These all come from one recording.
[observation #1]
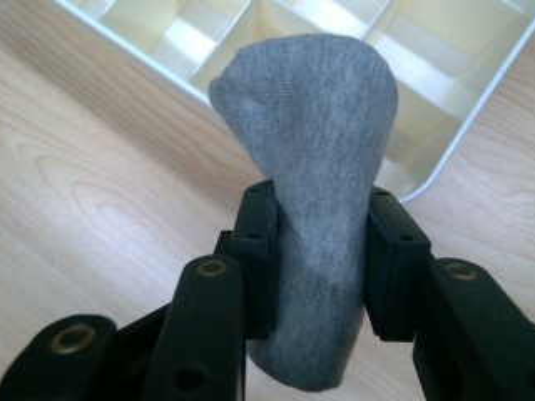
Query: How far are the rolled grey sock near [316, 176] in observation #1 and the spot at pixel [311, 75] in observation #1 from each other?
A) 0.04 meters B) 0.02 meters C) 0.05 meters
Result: B)
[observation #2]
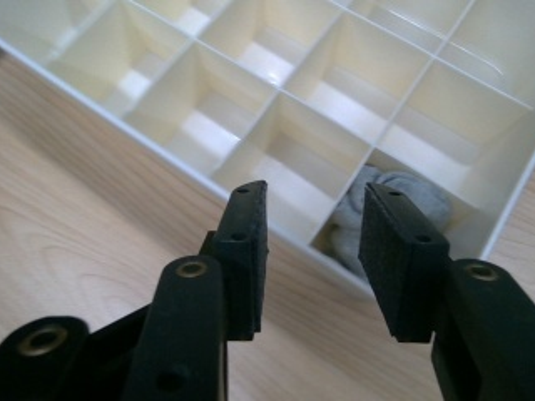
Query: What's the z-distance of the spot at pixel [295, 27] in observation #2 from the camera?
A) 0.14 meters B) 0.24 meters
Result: B)
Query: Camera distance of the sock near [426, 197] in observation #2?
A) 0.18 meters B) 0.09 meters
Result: A)
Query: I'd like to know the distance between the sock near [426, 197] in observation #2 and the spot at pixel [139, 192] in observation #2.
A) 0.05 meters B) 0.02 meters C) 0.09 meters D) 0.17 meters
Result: D)
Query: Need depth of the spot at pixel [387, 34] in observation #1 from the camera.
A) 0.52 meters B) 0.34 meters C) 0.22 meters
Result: C)
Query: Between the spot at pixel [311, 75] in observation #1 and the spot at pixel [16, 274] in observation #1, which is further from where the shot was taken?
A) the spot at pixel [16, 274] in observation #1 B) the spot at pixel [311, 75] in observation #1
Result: A)
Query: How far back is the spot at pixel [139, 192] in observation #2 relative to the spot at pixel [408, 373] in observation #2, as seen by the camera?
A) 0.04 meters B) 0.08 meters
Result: A)
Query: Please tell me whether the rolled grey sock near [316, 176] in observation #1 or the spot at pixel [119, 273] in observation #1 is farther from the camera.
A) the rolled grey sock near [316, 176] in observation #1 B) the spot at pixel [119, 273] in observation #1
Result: B)
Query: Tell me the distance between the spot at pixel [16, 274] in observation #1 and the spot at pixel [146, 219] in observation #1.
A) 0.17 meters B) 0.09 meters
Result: B)
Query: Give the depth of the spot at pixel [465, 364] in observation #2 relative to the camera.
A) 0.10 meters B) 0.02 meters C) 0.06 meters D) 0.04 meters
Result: C)
